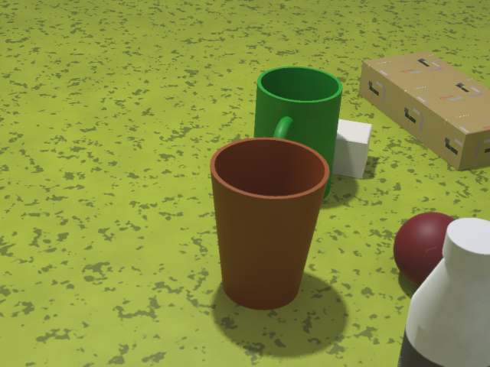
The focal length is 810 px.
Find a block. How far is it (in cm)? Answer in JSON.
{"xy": [351, 148], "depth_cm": 71.9}
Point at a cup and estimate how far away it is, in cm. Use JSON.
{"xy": [266, 223], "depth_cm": 52.2}
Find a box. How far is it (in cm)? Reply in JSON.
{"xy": [432, 105], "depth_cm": 78.0}
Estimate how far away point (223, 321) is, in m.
0.561
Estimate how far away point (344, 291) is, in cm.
59.5
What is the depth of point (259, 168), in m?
0.584
